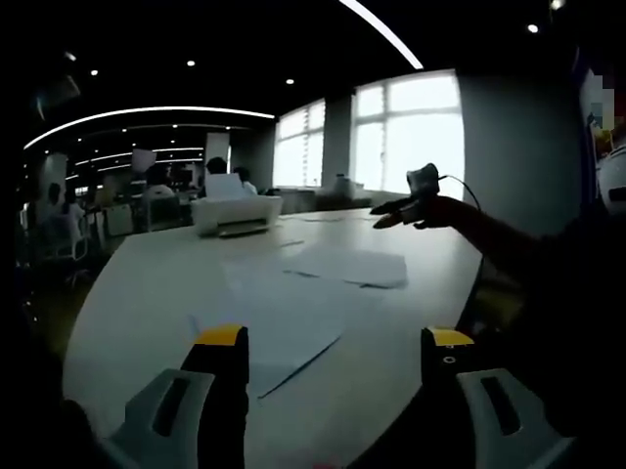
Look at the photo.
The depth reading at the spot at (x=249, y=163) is 5.41 m.
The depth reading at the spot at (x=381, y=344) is 0.25 m.
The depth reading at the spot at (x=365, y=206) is 2.72 m.
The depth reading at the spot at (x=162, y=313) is 0.25 m.
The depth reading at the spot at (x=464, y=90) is 1.59 m.
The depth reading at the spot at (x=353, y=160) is 2.95 m.
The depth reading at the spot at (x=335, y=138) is 3.07 m.
